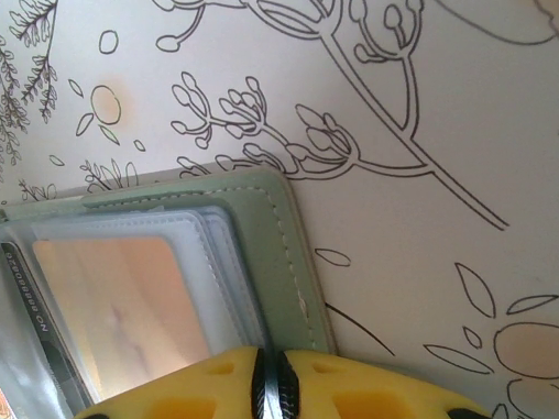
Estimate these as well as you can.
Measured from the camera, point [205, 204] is 8.6 centimetres away.
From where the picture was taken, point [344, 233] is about 7.6 centimetres away.
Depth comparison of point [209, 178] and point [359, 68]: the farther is point [209, 178].
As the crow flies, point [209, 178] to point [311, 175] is 2.2 centimetres.
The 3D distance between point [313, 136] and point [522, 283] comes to 3.9 centimetres.
